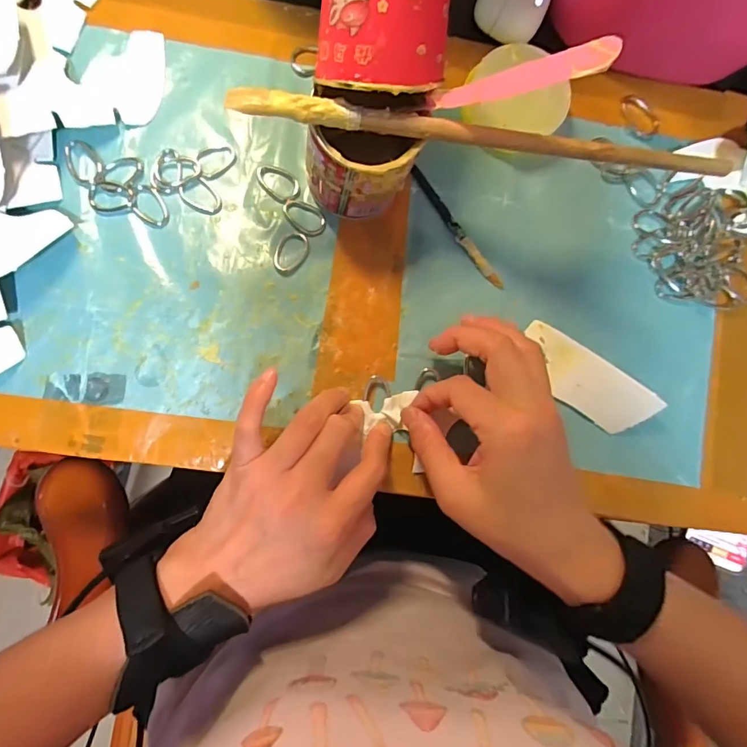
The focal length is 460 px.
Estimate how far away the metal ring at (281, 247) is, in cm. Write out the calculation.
Endpoints: (291, 233), (291, 274)
Real span: about 2.7 cm
Span in the image = 274 - 233 = 41 px
Distance from the camera = focal length * real span / span in the image = 460 * 2.7 / 41 = 30.3 cm
